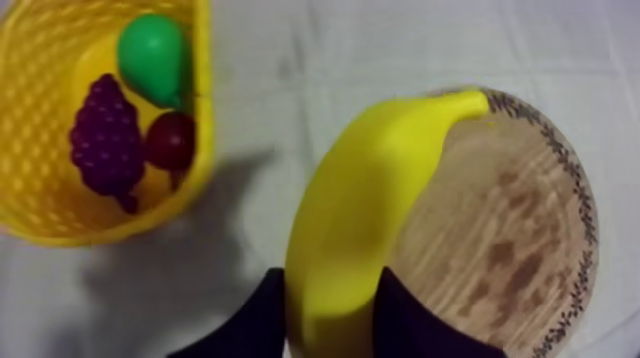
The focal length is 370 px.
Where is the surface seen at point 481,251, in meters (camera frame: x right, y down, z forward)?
(0.162, 0.070, 0.341)

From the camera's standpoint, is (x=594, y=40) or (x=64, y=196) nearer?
(x=64, y=196)

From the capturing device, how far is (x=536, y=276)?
339mm

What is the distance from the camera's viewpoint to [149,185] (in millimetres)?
291

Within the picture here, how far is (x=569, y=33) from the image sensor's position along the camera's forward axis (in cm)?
40.4

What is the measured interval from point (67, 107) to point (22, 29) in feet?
0.316

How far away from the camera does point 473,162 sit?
351 mm

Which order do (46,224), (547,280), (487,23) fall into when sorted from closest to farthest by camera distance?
(46,224)
(547,280)
(487,23)

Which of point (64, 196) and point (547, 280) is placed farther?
point (547, 280)

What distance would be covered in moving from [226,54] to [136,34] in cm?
10.5

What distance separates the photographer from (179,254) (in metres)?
0.317

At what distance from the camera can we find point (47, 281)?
0.977ft

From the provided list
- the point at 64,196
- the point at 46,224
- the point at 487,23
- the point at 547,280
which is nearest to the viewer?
the point at 46,224

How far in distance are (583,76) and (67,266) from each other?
0.663 m

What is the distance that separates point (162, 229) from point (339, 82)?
0.733 ft

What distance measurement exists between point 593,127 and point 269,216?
41.9cm

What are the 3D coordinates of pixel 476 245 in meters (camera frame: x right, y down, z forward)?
(0.157, 0.063, 0.342)

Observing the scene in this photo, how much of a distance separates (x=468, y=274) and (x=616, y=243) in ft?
0.782

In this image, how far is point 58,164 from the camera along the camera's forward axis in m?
0.281

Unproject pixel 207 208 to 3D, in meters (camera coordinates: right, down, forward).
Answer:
(-0.103, 0.024, 0.327)

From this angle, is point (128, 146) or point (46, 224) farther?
point (128, 146)

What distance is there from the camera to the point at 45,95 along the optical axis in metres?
0.277

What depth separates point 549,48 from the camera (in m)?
0.395
